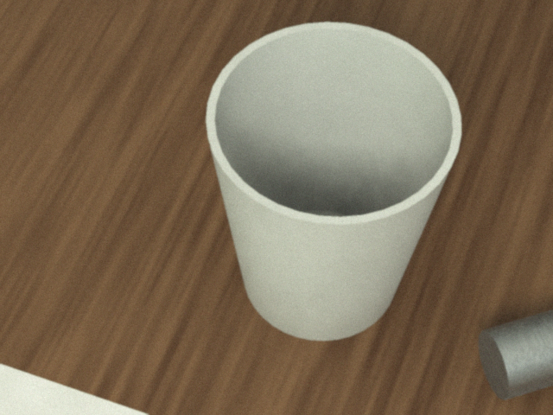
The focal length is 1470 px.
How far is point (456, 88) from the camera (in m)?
0.640
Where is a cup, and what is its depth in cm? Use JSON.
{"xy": [329, 156], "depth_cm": 57.4}
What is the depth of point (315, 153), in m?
0.572
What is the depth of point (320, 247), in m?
0.494
